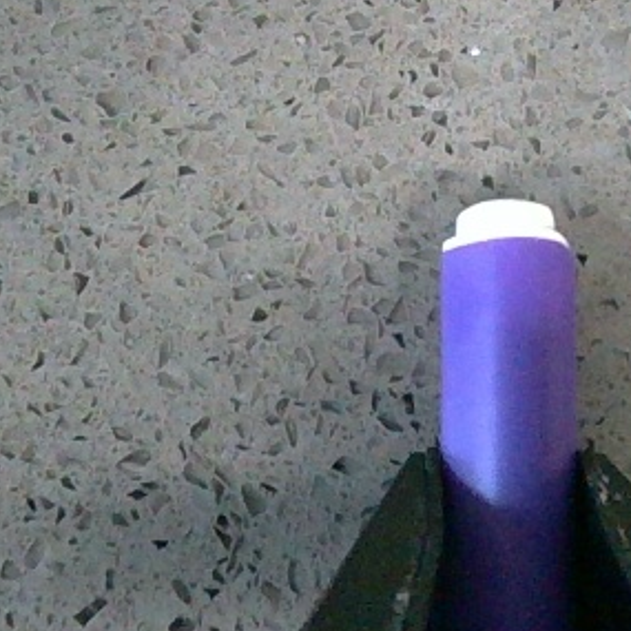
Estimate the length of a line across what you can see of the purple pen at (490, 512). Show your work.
Actual size ≈ 1.3 cm
Endpoints: (448, 512), (570, 512)
Size in the image = 570 - 448 = 122 px
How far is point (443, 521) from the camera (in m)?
0.09
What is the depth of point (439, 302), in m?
0.11
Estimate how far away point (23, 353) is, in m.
0.11
